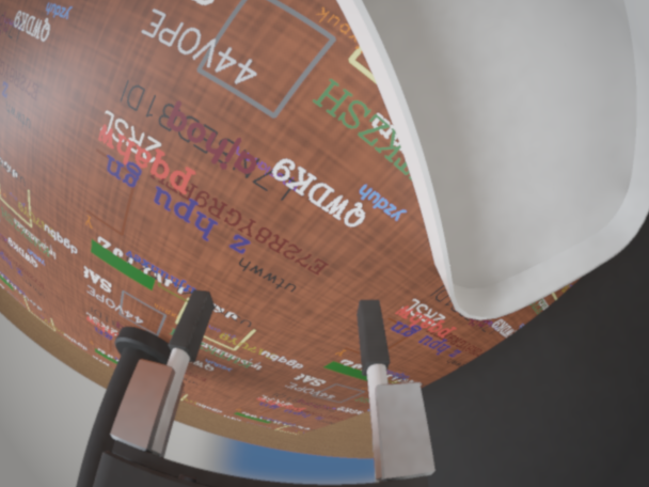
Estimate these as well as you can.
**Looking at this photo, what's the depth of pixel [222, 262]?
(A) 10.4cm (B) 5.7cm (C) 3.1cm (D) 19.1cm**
(D)

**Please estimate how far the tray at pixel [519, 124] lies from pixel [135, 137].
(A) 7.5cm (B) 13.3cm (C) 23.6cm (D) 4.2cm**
(C)

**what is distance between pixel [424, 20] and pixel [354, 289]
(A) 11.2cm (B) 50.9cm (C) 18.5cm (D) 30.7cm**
(C)

